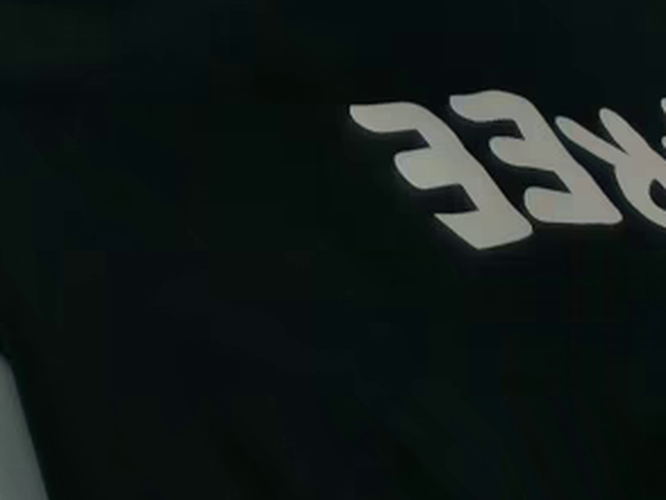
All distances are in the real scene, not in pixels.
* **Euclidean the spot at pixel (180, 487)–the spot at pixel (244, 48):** 0.158 metres
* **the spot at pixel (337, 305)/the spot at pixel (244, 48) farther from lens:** The spot at pixel (244, 48)
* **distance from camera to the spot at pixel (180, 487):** 0.245 metres
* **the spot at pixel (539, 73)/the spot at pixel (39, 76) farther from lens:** The spot at pixel (539, 73)
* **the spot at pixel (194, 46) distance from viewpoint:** 0.360 metres
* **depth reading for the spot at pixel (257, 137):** 0.344 metres
